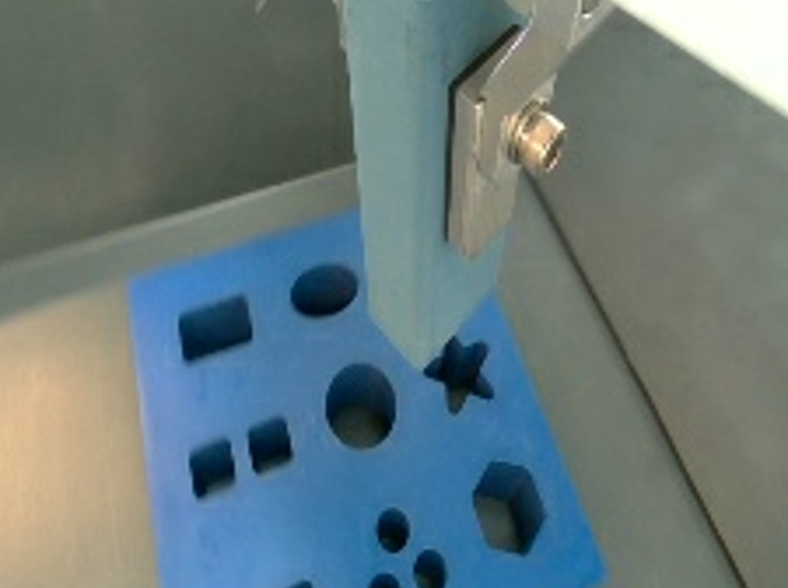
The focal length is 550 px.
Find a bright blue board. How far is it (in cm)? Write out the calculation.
Pixel: (264, 519)
Endpoints: (155, 530), (540, 410)
Apparent size = √((540 - 155)² + (530 - 410)²) = 403 px
True size ≈ 22.7 cm
Distance = focal length × true size / apparent size = 550 × 22.7 / 403 = 31.0 cm
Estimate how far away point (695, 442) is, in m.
0.38
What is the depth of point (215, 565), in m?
0.28
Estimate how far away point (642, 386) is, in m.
0.41
